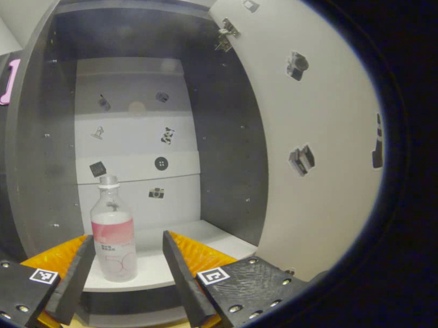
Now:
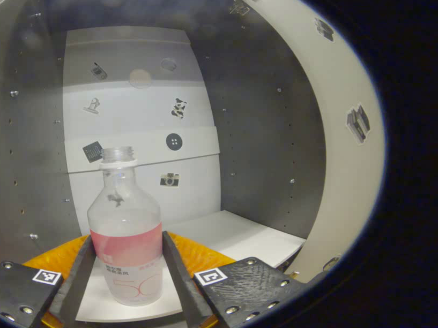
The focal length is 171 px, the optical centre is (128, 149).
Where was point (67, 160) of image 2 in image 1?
[77, 175]
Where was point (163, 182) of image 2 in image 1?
[151, 195]
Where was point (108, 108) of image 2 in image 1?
[110, 135]
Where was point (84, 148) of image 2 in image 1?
[91, 166]
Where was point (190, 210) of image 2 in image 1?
[172, 218]
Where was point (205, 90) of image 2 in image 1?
[191, 119]
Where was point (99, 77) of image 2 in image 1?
[104, 108]
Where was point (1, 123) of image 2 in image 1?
[40, 157]
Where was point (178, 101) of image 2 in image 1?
[167, 129]
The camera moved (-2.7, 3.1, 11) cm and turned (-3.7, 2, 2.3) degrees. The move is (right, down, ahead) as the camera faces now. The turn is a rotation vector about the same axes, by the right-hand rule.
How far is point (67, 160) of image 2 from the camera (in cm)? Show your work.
Match in image 1: (77, 175)
Lens distortion: too large to triangulate
Depth by eye ≈ 36.5 cm
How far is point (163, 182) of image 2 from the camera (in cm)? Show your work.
Match in image 1: (151, 195)
Lens distortion: too large to triangulate
Depth by eye ≈ 38.8 cm
